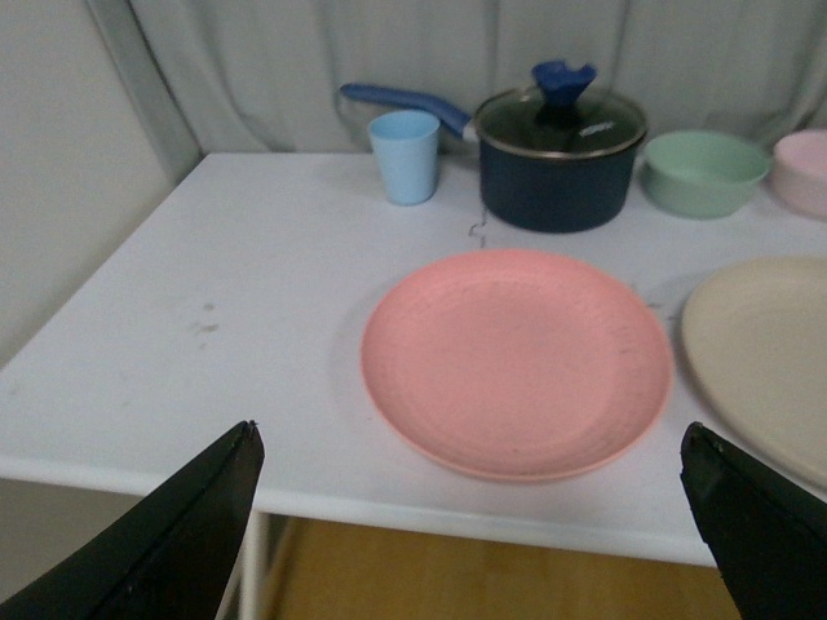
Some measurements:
**Question:** Does moving the beige plate at (756,317) to the image centre require increasing its x-coordinate?
**Answer:** No.

**Question:** To bring the beige plate at (756,317) to the middle of the view, should the image content be dragged right or left?
**Answer:** Left.

